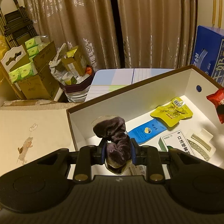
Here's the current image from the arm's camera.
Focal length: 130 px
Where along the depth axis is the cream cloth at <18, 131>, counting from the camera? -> That's 762 millimeters.
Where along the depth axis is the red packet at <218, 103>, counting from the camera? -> That's 186 millimeters.
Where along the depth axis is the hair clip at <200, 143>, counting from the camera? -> That's 238 millimeters.
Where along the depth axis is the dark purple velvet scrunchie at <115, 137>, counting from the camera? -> That's 133 millimeters.
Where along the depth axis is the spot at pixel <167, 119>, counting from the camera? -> That's 297 millimeters.
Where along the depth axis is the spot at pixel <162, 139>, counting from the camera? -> That's 260 millimeters.
